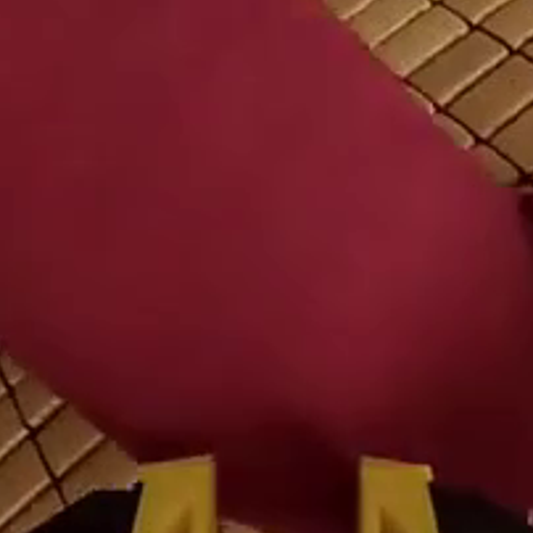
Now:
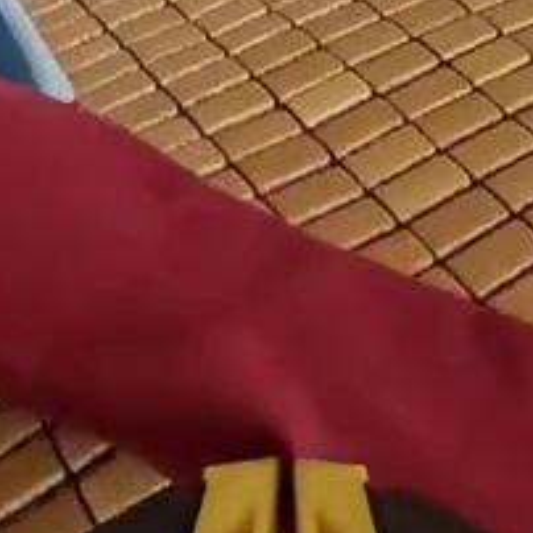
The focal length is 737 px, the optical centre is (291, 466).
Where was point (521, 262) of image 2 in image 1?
[524, 97]
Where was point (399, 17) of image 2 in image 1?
out of view
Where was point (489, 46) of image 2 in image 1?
out of view
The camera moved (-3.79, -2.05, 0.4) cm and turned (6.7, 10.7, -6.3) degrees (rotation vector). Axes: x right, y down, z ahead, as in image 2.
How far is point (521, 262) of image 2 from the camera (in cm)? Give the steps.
Same point in image 1: (524, 97)
Lens distortion: too large to triangulate
Depth ≈ 26.8 cm
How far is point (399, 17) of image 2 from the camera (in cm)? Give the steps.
Same point in image 1: out of view, so can't triangulate
Depth ≈ 33.3 cm
